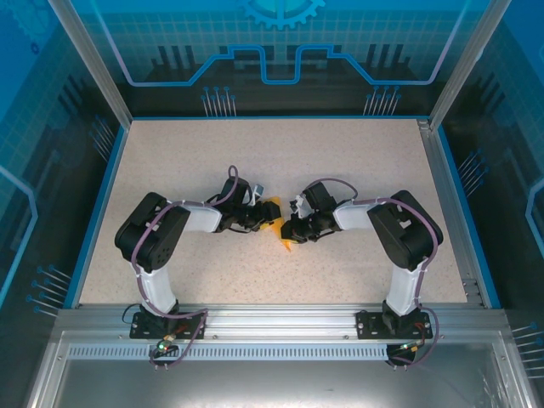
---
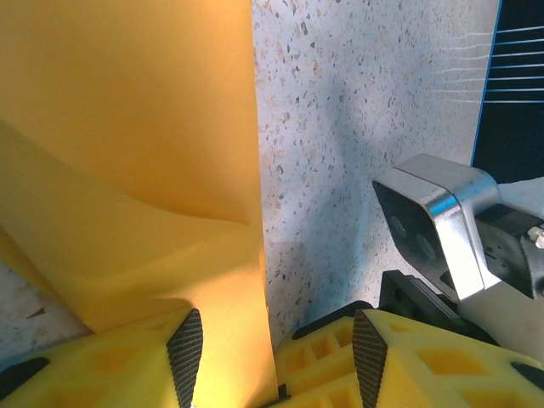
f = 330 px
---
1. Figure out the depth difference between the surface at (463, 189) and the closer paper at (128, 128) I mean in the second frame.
About 0.026 meters
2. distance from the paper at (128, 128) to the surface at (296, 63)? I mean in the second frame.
About 0.072 meters
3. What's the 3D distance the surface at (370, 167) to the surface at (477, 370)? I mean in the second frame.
About 0.143 meters
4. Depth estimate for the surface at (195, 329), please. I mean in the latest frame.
About 0.089 meters
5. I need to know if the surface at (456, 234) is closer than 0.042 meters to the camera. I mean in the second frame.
Nope
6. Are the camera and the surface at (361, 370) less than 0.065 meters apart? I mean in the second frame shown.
Nope
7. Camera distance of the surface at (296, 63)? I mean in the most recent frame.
About 0.120 meters
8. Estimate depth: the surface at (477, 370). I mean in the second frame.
About 0.061 meters
